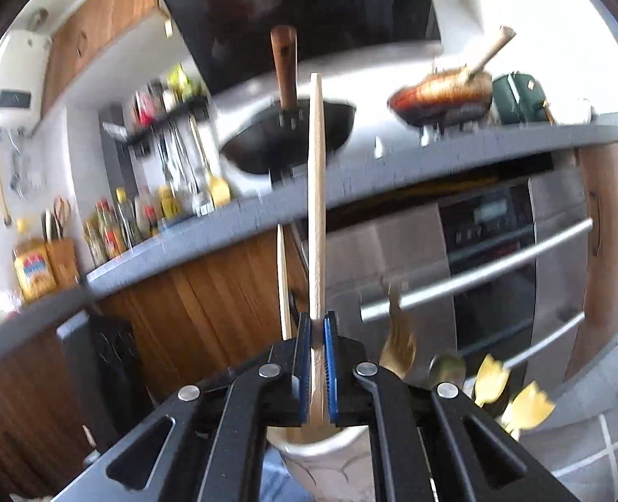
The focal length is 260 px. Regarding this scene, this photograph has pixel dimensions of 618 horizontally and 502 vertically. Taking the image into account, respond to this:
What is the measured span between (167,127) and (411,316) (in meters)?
1.029

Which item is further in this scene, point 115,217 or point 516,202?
point 115,217

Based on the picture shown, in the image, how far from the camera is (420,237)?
337mm

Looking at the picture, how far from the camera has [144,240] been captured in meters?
0.778

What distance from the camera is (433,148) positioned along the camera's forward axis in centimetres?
28.1

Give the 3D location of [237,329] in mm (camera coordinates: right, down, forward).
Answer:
(-116, 126, 391)

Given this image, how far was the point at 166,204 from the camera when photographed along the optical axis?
2.824 feet

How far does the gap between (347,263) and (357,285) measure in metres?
0.037

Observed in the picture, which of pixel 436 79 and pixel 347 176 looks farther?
pixel 436 79

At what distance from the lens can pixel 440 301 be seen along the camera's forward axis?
13.99 inches

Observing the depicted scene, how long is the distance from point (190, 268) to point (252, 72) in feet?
2.407

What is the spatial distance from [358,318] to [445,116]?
50.7cm

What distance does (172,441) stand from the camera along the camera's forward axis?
0.044 metres

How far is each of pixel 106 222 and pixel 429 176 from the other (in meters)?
0.934

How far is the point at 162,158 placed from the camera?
83.5cm

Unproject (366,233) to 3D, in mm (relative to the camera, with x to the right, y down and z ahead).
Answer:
(78, -24, 342)

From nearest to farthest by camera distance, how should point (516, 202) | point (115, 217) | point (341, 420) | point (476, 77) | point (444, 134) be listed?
point (341, 420), point (516, 202), point (476, 77), point (444, 134), point (115, 217)

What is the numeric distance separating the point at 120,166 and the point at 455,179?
1.163 metres

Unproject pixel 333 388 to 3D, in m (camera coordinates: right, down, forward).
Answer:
(0.008, 0.044, 0.073)

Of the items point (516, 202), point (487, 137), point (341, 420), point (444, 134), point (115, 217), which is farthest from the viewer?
point (115, 217)

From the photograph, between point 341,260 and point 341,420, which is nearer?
point 341,420

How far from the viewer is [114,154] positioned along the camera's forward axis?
805mm

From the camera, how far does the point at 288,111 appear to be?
0.433m
